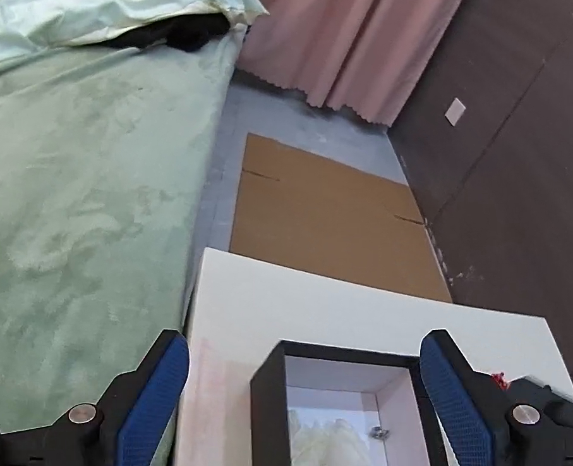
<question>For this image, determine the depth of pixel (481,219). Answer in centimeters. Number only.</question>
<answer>105.6</answer>
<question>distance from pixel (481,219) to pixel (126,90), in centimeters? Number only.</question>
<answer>100.4</answer>
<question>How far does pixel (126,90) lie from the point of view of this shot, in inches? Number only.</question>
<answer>17.8</answer>
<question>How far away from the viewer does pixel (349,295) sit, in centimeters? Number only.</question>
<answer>33.9</answer>
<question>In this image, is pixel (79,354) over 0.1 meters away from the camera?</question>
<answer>yes</answer>
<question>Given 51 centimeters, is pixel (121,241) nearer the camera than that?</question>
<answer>yes</answer>
